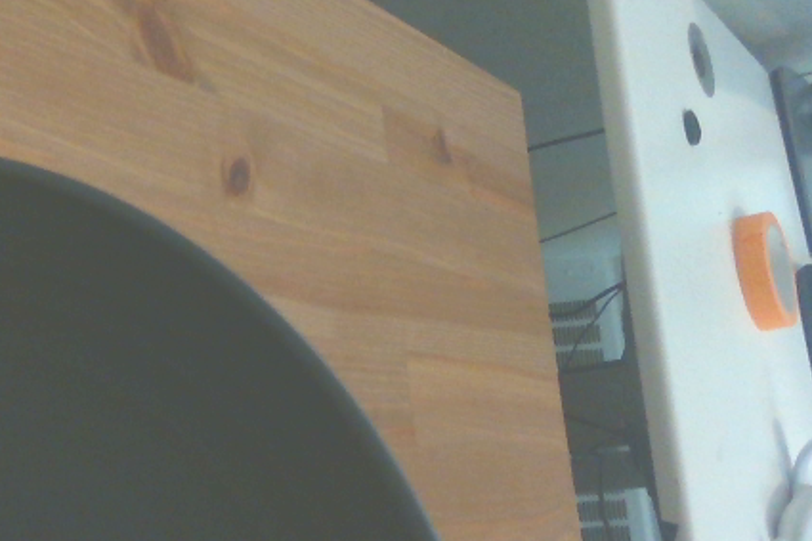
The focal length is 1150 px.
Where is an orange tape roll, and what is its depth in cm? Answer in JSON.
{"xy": [761, 268], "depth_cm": 86.5}
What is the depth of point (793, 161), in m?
1.065
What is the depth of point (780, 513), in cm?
83.8
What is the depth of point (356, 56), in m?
0.537
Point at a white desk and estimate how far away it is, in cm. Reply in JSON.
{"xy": [679, 297], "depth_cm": 75.7}
